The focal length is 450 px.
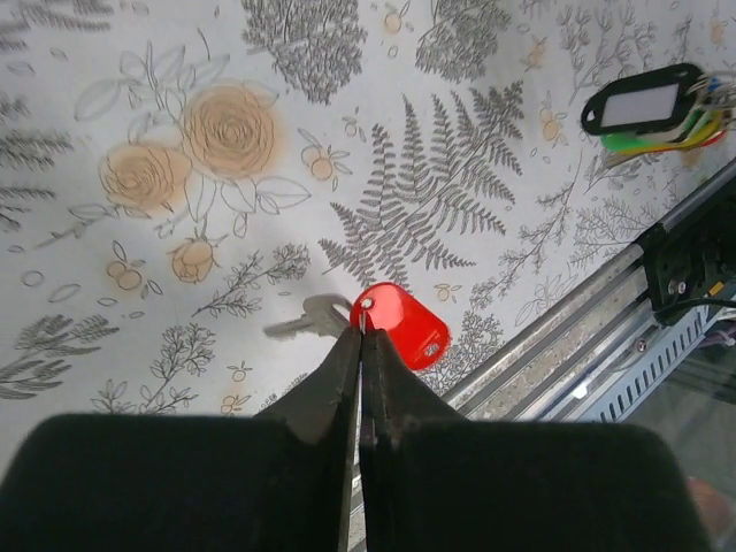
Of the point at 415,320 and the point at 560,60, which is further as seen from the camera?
the point at 560,60

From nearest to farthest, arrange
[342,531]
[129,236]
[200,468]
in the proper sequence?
[200,468], [342,531], [129,236]

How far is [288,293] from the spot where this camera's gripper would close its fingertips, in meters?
0.075

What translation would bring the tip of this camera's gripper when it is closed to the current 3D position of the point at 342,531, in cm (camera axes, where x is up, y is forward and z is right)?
(-2.1, -7.8, -0.1)

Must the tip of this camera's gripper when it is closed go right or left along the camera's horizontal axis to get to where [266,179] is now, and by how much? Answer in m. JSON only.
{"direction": "left", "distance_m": 0.043}

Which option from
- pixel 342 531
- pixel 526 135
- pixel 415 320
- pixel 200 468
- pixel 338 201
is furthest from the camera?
pixel 526 135

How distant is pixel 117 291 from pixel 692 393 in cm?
47.1

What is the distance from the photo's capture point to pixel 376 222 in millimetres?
230

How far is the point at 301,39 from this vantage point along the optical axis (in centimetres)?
19.9

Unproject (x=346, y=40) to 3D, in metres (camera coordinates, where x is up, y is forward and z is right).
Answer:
(0.113, 0.209, -0.011)

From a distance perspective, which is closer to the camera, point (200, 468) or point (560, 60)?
point (200, 468)

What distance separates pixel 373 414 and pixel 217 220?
0.143 m

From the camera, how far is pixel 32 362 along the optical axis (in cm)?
17.0

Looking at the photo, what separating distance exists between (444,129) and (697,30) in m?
0.248

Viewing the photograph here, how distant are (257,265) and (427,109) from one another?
0.393ft

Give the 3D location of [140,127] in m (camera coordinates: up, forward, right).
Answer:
(0.061, 0.175, -0.091)

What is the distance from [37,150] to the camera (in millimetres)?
161

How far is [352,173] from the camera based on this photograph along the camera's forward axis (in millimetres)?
220

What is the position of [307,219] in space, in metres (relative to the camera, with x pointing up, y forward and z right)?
(0.030, 0.213, -0.030)

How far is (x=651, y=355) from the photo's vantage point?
366 millimetres

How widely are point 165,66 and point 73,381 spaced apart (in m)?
0.131

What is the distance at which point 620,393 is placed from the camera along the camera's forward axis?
0.354 metres

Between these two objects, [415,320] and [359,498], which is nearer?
[359,498]

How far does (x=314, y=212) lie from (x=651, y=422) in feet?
1.160

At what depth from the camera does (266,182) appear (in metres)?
0.201

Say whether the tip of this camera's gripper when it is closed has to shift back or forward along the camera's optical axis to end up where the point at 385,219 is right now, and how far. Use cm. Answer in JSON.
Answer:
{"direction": "forward", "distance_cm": 8.4}

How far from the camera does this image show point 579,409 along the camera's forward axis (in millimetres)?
331
